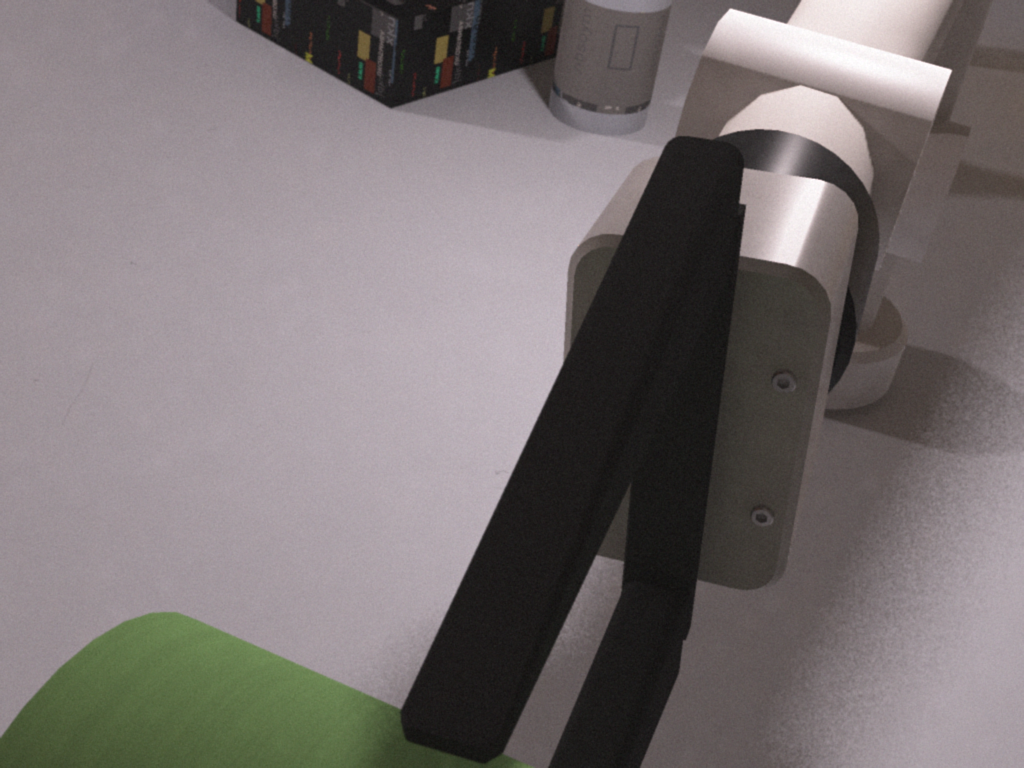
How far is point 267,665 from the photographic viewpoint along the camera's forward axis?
16.8 cm

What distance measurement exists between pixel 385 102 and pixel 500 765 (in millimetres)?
705

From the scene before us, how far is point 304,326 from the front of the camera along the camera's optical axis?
0.618m

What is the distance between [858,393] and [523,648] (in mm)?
490

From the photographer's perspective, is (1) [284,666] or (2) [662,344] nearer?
(1) [284,666]

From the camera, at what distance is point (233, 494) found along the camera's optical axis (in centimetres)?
51.9

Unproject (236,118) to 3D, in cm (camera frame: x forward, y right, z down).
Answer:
(78.2, -16.8, -16.2)

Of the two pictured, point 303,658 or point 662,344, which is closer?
point 662,344

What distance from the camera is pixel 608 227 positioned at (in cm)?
25.6

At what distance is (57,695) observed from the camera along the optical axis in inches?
6.00

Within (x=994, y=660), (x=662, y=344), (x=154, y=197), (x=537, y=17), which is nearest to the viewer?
(x=662, y=344)

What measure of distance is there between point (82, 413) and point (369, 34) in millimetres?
363

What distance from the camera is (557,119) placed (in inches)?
33.15

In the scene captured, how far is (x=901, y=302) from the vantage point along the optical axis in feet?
2.339

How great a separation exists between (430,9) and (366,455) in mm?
370

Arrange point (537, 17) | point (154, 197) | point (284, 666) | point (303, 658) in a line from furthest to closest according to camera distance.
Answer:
1. point (537, 17)
2. point (154, 197)
3. point (303, 658)
4. point (284, 666)

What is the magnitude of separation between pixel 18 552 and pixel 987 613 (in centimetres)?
38.2

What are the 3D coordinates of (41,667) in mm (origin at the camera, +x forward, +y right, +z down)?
(438, -161, 97)

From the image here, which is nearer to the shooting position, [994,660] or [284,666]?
[284,666]

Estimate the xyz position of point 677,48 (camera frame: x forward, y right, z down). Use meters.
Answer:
(0.971, 0.126, -0.254)

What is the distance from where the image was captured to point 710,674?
476 millimetres

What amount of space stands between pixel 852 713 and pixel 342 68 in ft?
1.791

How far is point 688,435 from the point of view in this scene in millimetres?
261
